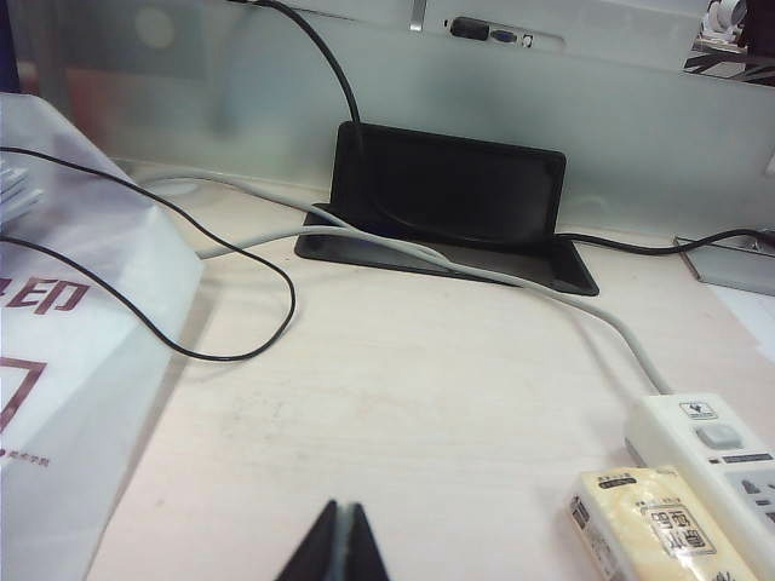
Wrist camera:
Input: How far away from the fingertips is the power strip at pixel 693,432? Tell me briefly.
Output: About 0.255 m.
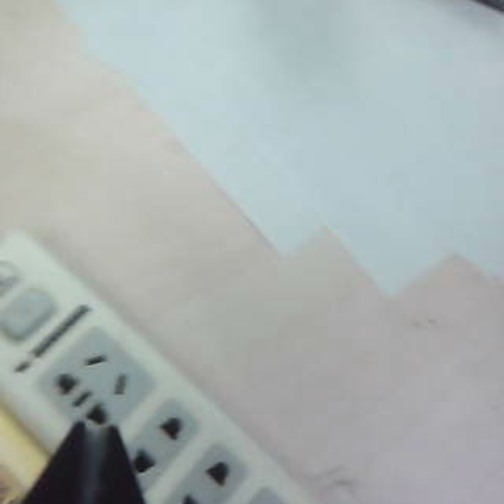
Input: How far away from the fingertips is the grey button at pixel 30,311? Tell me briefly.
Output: About 0.202 m.
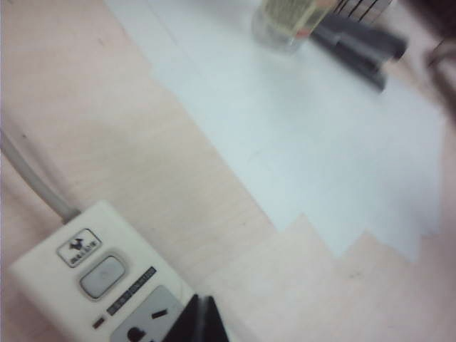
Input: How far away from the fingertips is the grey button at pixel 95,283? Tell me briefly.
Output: About 0.085 m.
